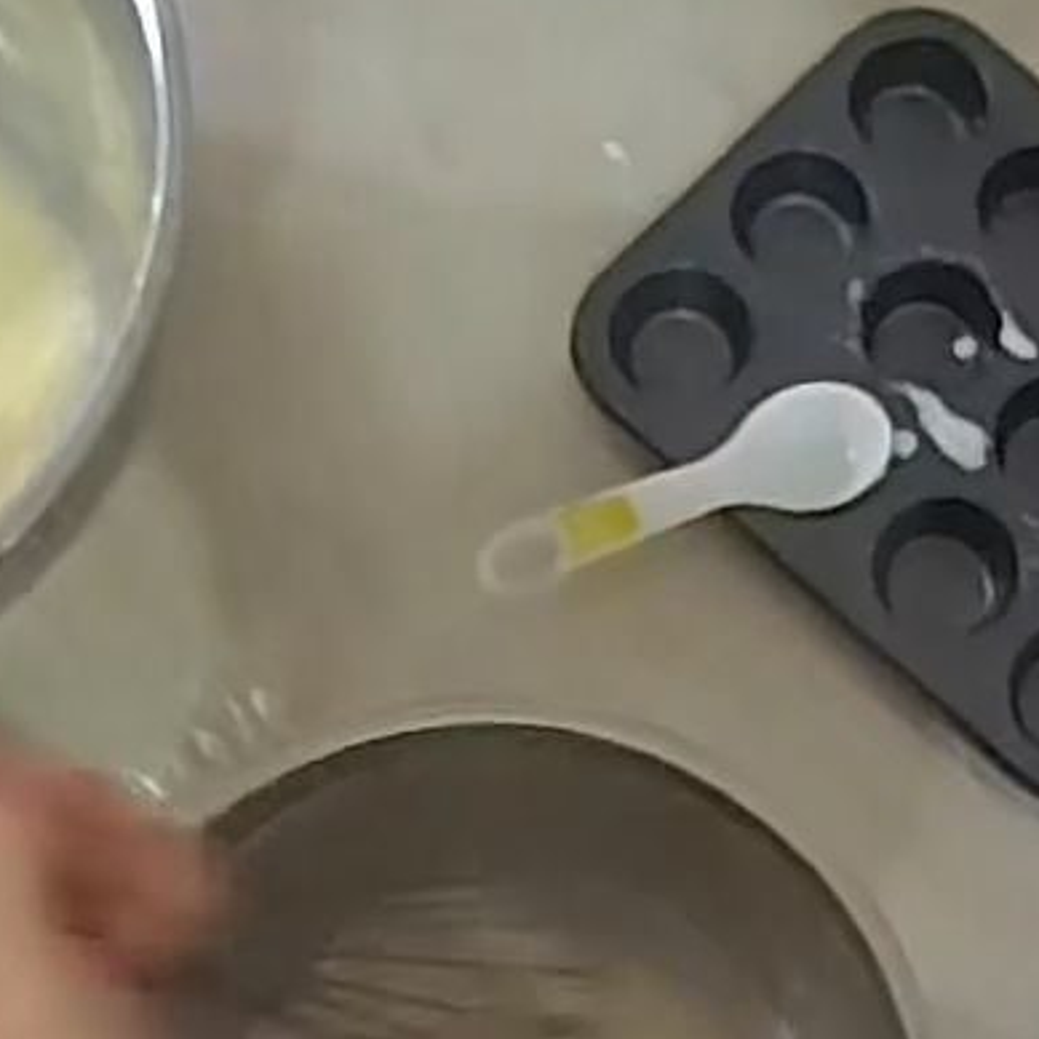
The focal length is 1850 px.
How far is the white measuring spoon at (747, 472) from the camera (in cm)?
61.7
